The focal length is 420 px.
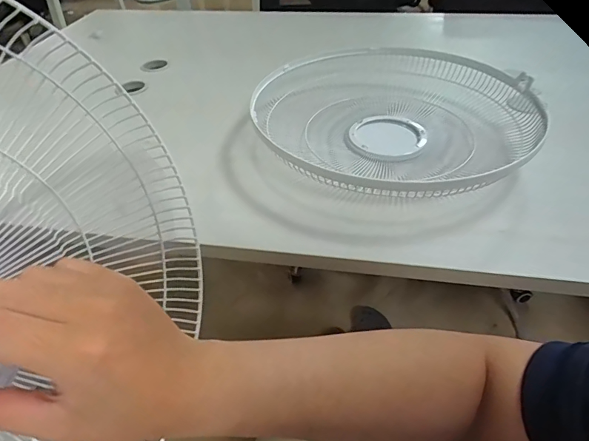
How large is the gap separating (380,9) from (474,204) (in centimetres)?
99.0

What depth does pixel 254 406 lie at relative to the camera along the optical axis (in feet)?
0.900

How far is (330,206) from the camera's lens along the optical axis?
589mm

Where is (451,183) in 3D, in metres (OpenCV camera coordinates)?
(0.189, -0.044, 0.507)

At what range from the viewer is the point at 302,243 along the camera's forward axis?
0.538 meters

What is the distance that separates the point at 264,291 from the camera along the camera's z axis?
1.358 m

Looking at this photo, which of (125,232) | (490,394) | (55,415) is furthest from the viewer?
(125,232)

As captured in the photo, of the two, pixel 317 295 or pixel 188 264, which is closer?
pixel 188 264

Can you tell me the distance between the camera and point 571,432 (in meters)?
0.290

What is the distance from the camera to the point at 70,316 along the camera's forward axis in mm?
216

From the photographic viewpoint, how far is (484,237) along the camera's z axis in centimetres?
54.5

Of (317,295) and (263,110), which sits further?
(317,295)

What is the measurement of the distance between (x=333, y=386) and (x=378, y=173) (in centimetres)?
41.2

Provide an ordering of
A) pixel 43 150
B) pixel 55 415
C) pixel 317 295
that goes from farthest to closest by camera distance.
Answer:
pixel 317 295 → pixel 43 150 → pixel 55 415

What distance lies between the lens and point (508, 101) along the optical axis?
2.427 feet

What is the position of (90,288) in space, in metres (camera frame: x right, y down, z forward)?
(-0.115, 0.039, 0.238)

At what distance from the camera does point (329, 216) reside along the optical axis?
57.7 centimetres

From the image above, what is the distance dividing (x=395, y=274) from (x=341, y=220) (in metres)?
0.099

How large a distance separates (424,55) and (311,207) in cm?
46.7

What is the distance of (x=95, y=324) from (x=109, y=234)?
0.206m

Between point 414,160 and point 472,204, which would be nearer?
point 472,204

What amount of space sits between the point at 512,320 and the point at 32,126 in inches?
51.77

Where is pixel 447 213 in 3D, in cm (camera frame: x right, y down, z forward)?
(20.7, -1.0, 57.1)
